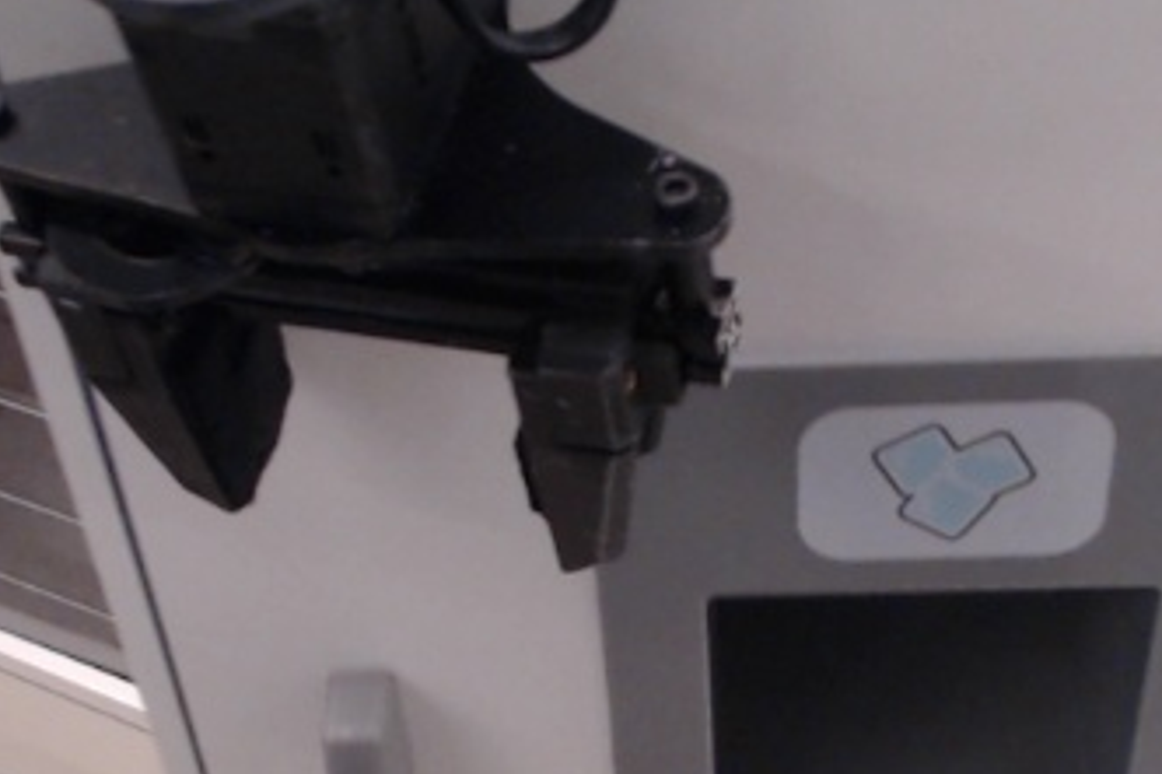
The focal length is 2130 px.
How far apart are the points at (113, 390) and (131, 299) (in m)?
0.019
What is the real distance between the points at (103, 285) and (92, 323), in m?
0.007
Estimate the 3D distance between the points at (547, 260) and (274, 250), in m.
0.034
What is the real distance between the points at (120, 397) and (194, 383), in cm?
1.0
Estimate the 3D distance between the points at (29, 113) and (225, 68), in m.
0.050
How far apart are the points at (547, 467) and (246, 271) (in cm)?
4.7
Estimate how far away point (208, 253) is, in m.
0.285
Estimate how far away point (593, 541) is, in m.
0.301
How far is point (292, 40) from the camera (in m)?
0.232
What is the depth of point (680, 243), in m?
0.254
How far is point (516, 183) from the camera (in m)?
0.262
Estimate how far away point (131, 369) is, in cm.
29.1
